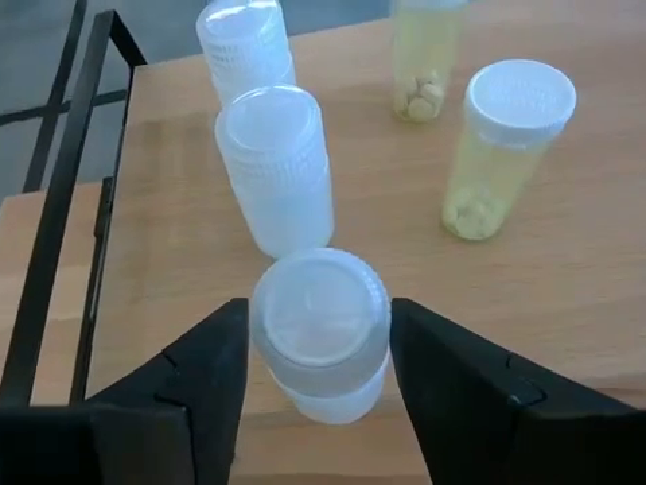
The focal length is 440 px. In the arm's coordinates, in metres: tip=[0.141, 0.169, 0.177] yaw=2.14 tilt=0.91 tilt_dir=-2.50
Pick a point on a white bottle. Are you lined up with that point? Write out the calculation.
White bottle: at (318, 330)
Going straight down, the gripper lands at: (317, 322)
Gap right in the picture ≈ 0.000 m
Gap up in the picture ≈ -0.008 m
Picture right, in the arm's axes = (cos(yaw), sin(yaw)) = (cos(2.14), sin(2.14)) = (-0.539, 0.842)
Picture up, in the arm's axes = (-sin(yaw), cos(yaw)) = (-0.842, -0.539)
Move = gap right * picture right + gap up * picture up = 0.000 * (-0.539, 0.842) + (-0.008) * (-0.842, -0.539) = (0.007, 0.004) m
New position = tip + move = (0.141, 0.169) + (0.007, 0.004) = (0.148, 0.173) m
Distance to move = sqrt(0.007^2 + 0.004^2) = 0.008 m
Lined up (within 0.02 m)? 0.008 < 0.02, so yes
